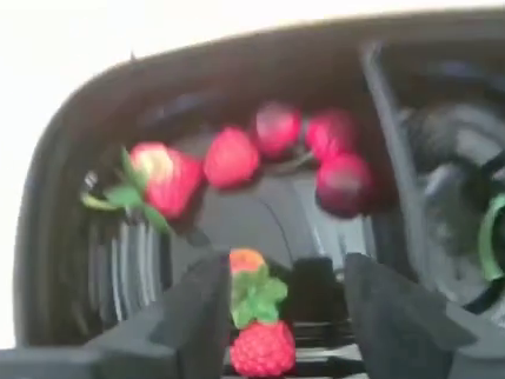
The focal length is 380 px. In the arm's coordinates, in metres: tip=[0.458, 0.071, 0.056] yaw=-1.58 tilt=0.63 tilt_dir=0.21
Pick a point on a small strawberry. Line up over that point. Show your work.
Small strawberry: at (260, 345)
Where the gripper would land: (303, 290)
Error right in the image ~ -0.017 m
Error up in the image ~ -0.022 m
Image right, in the arm's axes = (cos(yaw), sin(yaw)) = (cos(-1.58), sin(-1.58)) = (-0.009, -1.000)
Image up, in the arm's axes = (-sin(yaw), cos(yaw)) = (1.000, -0.009)
Move = error right * image right + error up * image up = -0.017 * (-0.009, -1.000) + (-0.022) * (1.000, -0.009) = (-0.022, 0.017) m
New position = tip + move = (0.458, 0.071) + (-0.022, 0.017) = (0.436, 0.088) m
Length of the move = sqrt((-0.022)**2 + 0.017**2) = 0.028 m
Lined up to begin with (within 0.02 m)? 0.028 >= 0.02, so no
